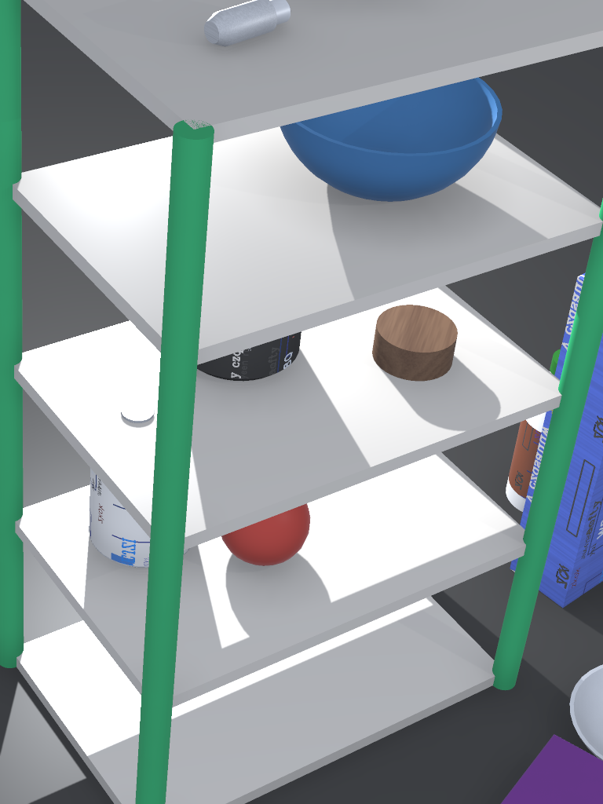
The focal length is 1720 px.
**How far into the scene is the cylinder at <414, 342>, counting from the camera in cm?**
113.6 cm

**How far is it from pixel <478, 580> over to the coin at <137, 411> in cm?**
43.0 cm

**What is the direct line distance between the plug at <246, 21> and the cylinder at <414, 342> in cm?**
30.6 cm

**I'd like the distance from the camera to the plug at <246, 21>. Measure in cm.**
89.6 cm

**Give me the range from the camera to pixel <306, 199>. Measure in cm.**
105.0 cm

